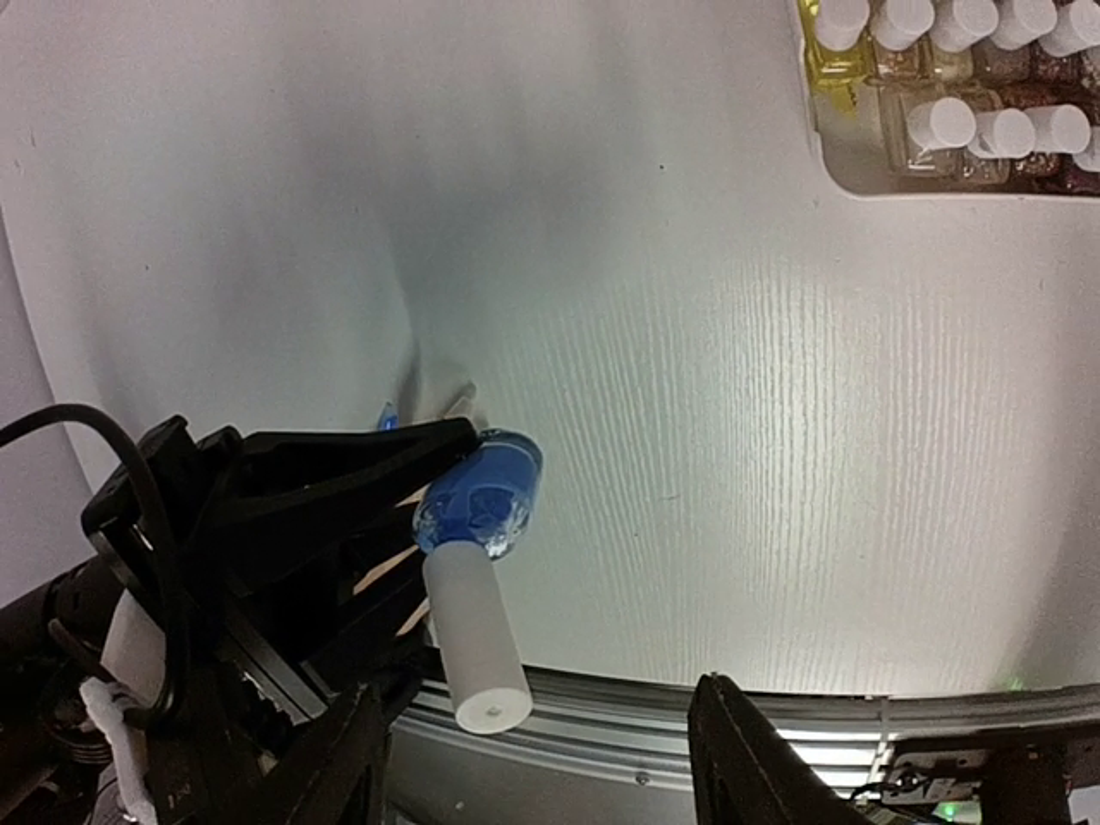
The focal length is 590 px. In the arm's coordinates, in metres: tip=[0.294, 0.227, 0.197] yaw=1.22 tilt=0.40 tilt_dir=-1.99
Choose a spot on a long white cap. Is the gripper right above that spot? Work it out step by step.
Long white cap: at (965, 21)
Going straight down, the gripper lands at: (546, 692)
Error right in the image: about 0.085 m
Error up in the image: about 0.143 m
Image right, in the arm's axes = (cos(yaw), sin(yaw)) = (cos(1.22), sin(1.22)) = (0.344, 0.939)
Image up, in the arm's axes = (-sin(yaw), cos(yaw)) = (-0.939, 0.344)
Move = error right * image right + error up * image up = 0.085 * (0.344, 0.939) + 0.143 * (-0.939, 0.344) = (-0.105, 0.129) m
New position = tip + move = (0.294, 0.227) + (-0.105, 0.129) = (0.189, 0.356) m
Distance to move = sqrt((-0.105)^2 + 0.129^2) = 0.166 m
Lined up (within 0.02 m)? 0.166 >= 0.02, so no
